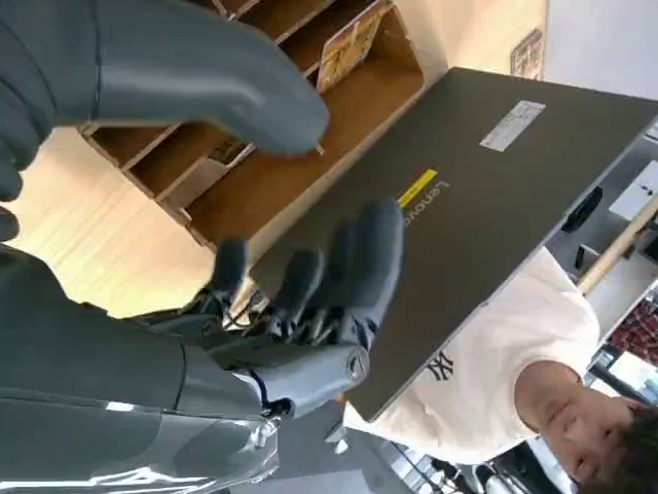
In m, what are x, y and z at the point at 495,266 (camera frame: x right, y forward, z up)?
(0.134, 0.361, -0.015)

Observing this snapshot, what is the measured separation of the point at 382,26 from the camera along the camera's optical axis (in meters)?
0.320

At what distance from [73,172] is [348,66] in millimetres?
220

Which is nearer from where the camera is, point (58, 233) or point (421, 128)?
point (58, 233)

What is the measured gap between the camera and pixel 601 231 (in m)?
2.734

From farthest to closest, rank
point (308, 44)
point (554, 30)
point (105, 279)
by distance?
point (554, 30)
point (105, 279)
point (308, 44)

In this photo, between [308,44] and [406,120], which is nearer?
[308,44]

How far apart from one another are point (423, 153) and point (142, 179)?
311 mm

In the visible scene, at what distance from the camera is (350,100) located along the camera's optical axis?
13.20 inches

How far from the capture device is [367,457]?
3.447 meters

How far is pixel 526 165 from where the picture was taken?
1.330 ft

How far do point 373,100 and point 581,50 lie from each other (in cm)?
50.4

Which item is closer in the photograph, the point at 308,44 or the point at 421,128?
the point at 308,44

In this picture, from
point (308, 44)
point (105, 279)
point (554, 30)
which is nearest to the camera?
point (308, 44)

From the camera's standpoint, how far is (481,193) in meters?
0.413

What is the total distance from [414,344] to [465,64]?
40.6 centimetres

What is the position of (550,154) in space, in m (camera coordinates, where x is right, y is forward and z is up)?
(0.197, 0.398, 0.082)

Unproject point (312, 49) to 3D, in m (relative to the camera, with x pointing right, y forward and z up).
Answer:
(-0.011, 0.288, 0.128)

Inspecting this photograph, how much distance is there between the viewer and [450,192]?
433 mm

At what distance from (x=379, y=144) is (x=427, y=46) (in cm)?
12.1

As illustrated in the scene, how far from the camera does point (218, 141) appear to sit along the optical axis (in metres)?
0.272

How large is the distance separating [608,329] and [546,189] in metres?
2.853

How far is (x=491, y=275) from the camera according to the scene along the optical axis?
1.174 ft
